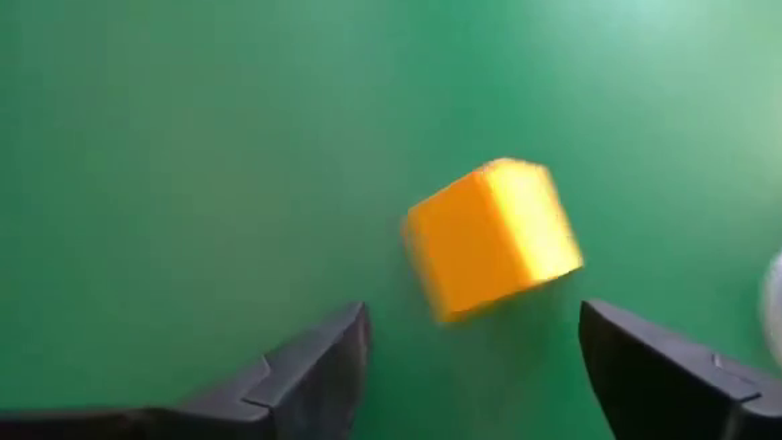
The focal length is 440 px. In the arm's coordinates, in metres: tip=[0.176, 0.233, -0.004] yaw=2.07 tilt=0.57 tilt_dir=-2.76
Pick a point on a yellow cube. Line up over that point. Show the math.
Yellow cube: at (463, 246)
Going straight down, the gripper lands at: (473, 320)
Offset right in the image ≈ -0.005 m
Offset up in the image ≈ 0.018 m
Image right, in the arm's axes = (cos(yaw), sin(yaw)) = (cos(2.07), sin(2.07)) = (-0.479, 0.878)
Image up, in the arm's axes = (-sin(yaw), cos(yaw)) = (-0.878, -0.479)
Move = offset right × image right + offset up × image up = -0.005 × (-0.479, 0.878) + 0.018 × (-0.878, -0.479) = (-0.013, -0.013) m
New position = tip + move = (0.176, 0.233) + (-0.013, -0.013) = (0.163, 0.220) m
Length of the move = √((-0.013)² + (-0.013)²) = 0.018 m
Lined up to begin with (within 0.02 m)? 0.018 < 0.02, so yes
